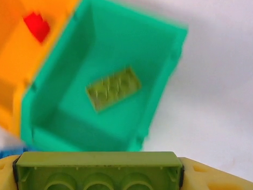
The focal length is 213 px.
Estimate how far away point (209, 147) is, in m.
0.25
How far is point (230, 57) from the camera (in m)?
0.28
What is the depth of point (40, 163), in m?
0.08
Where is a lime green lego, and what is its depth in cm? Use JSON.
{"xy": [96, 175], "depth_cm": 8.0}
